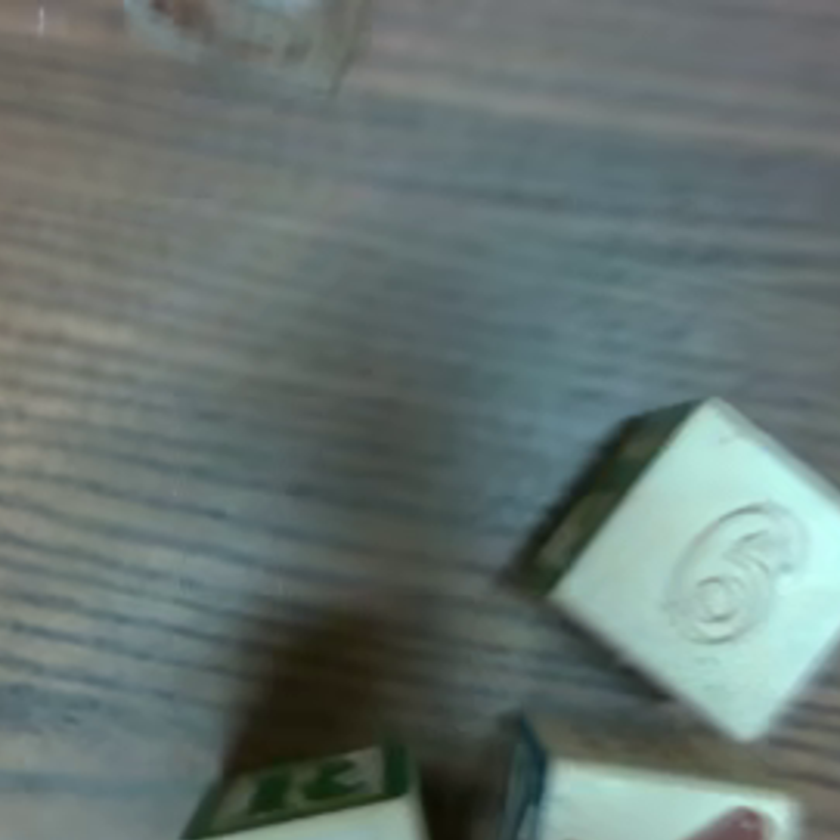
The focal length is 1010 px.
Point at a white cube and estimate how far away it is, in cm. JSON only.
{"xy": [714, 559], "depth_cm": 11.7}
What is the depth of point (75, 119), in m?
0.145
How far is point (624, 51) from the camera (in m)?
0.142
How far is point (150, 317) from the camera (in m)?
0.147
